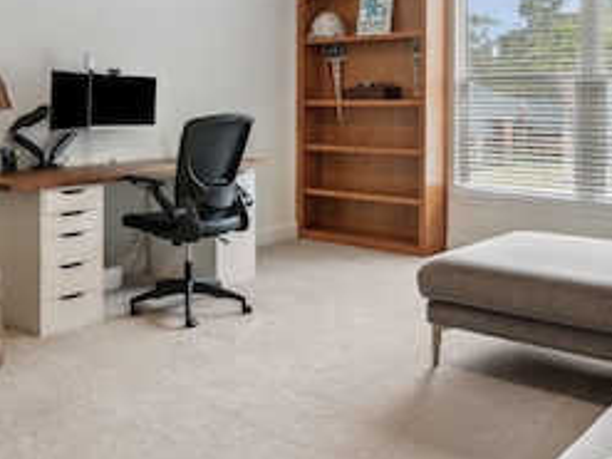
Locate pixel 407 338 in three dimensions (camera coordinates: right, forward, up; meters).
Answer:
(0.46, 3.56, -0.49)

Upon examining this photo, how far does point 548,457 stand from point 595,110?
9.66 ft

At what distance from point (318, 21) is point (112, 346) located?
3.27m

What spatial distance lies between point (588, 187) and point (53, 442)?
3689 millimetres

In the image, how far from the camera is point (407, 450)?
8.15 feet

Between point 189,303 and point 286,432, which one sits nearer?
point 286,432

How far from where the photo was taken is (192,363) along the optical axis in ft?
10.5

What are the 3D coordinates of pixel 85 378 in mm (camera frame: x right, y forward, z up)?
(-890, 2996, -581)

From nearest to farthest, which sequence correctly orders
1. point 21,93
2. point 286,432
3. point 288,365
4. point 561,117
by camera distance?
point 286,432
point 288,365
point 21,93
point 561,117

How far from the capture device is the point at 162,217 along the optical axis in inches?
146

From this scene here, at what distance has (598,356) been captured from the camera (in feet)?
9.15

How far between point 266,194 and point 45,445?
3.50 meters

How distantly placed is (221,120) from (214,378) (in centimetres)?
123

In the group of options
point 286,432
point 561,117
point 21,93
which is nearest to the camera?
point 286,432

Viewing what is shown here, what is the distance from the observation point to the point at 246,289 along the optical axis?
442 cm

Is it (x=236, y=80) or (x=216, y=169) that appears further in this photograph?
(x=236, y=80)

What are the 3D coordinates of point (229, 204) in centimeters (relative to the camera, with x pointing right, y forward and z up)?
(-41, 385, 14)

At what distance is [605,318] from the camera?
272 centimetres

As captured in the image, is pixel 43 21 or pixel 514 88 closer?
pixel 43 21

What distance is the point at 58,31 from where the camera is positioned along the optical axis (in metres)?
4.13

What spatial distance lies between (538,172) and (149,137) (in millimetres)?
2622

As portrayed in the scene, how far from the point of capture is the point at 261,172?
5.72m

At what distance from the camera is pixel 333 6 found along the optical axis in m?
5.78
